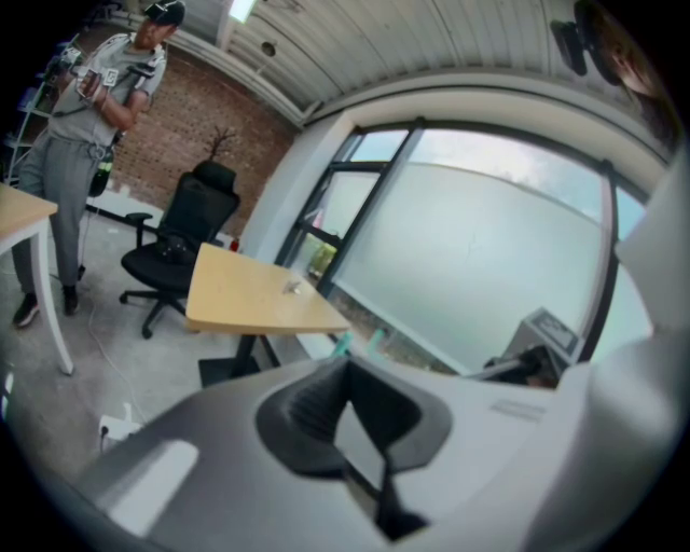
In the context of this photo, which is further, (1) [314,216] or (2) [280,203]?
(1) [314,216]

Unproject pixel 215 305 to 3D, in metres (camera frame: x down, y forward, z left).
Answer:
(0.077, 0.367, 0.355)

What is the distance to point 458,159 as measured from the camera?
3.292 feet

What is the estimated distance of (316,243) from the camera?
1997 millimetres

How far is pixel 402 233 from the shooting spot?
3.890 feet

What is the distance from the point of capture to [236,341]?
113.1cm

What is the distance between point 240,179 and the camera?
209.0 cm

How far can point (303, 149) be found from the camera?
1.90 meters

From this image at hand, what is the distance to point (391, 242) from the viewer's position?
48.19 inches

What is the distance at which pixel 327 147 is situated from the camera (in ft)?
5.59

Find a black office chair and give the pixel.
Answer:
(178, 243)

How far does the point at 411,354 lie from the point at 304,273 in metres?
1.53

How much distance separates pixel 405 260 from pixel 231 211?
1.38 meters

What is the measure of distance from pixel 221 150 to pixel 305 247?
201.0 centimetres

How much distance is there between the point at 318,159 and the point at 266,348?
2144 millimetres

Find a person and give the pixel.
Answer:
(93,129)

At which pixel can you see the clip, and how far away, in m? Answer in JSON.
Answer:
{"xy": [291, 287], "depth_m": 0.769}

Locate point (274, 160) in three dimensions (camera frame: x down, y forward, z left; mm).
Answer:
(-1995, 2278, 1221)

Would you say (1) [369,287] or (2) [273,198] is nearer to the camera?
(1) [369,287]

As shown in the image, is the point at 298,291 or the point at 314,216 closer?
the point at 298,291
